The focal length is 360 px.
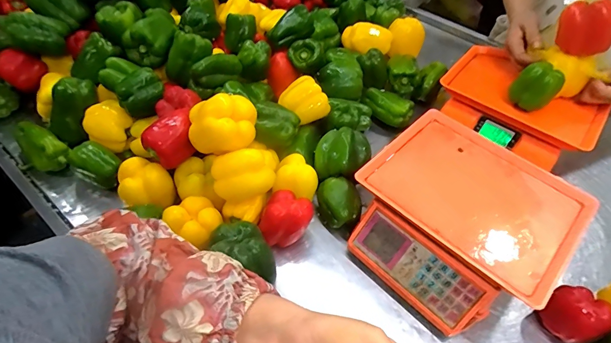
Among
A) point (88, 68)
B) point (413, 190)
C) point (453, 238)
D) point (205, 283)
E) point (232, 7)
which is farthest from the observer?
point (232, 7)

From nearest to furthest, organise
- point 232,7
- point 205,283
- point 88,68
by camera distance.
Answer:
1. point 205,283
2. point 88,68
3. point 232,7

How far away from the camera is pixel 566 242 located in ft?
1.674

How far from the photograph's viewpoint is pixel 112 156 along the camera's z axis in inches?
26.19

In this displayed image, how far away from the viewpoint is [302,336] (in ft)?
0.809

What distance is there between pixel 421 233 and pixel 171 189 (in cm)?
41.6

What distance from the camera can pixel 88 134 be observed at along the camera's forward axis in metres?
0.686

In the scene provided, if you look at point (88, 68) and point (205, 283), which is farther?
point (88, 68)

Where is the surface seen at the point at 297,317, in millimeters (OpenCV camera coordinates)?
(-6, 103, 255)

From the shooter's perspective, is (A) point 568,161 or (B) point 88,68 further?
(A) point 568,161

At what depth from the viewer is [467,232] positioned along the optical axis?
526 mm

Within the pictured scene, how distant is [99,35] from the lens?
73.8 centimetres

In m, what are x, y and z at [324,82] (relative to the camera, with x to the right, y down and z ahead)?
(0.041, -0.194, 0.794)

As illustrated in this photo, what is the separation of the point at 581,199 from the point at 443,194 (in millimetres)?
202

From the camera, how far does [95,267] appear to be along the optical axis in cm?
27.8

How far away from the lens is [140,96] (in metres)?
0.655

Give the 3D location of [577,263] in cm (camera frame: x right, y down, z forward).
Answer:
(46.1, 15.6, 61.6)

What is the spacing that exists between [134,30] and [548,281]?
79.9 centimetres

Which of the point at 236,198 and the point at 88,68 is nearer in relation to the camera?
the point at 236,198

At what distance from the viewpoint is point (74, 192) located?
664 millimetres

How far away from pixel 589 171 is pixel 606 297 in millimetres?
332

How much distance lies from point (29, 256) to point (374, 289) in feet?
1.529

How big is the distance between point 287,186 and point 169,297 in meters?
0.350
